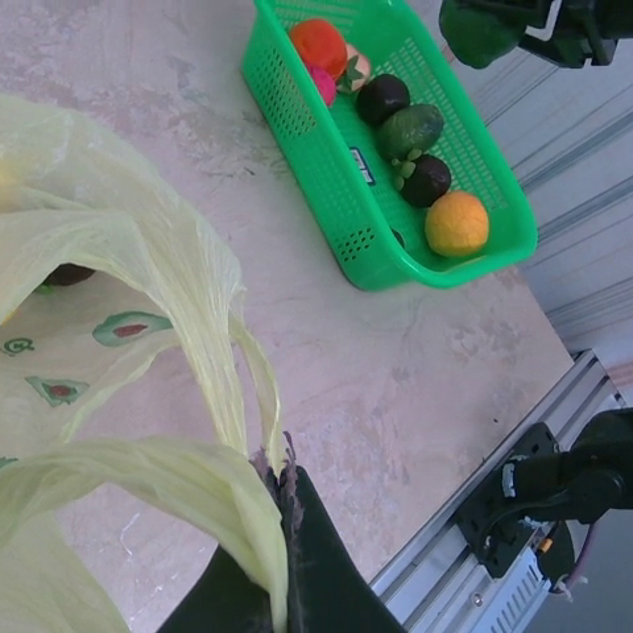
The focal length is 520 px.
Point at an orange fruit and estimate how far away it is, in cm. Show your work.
Pixel: (455, 220)
Edges: (456, 191), (456, 256)
Apparent size = 256 − 191 = 65 px
Actual size ≈ 7.3 cm
Distance = focal length × actual size / apparent size = 520 × 7.3 / 65 = 58.4 cm
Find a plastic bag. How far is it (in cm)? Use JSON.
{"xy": [1, 190], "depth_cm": 30.0}
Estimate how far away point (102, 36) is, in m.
0.486
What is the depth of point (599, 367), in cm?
72.7
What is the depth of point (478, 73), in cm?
73.1
